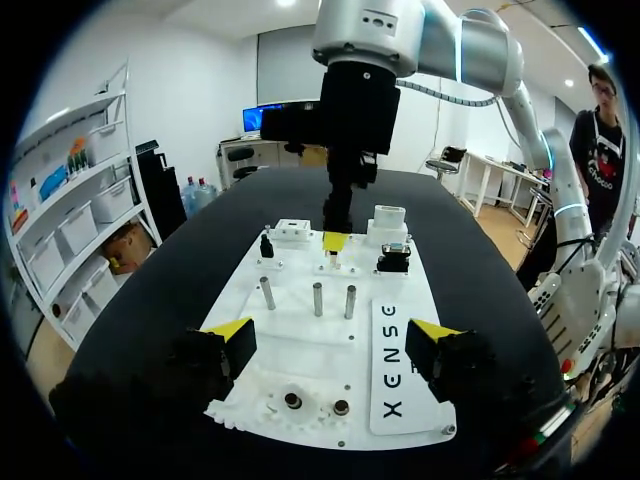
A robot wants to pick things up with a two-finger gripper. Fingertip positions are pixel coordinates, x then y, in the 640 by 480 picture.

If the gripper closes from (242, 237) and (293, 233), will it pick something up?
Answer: No

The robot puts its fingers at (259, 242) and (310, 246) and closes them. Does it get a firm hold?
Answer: No

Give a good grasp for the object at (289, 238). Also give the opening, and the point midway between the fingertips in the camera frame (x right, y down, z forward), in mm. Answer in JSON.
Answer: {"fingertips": [[266, 236], [319, 234]], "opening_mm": 84, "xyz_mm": [-59, -14, 329]}

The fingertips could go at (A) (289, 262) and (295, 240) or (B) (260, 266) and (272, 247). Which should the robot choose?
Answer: B

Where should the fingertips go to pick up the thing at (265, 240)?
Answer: [[246, 260], [287, 250]]

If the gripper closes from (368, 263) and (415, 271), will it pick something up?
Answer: Yes

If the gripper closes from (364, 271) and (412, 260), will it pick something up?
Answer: Yes

